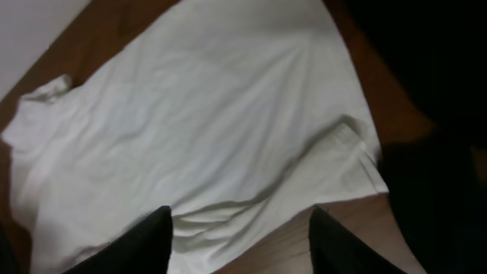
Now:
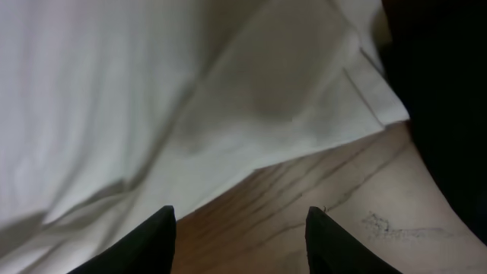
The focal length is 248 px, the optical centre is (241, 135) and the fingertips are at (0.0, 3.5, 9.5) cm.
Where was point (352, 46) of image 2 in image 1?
[362, 147]
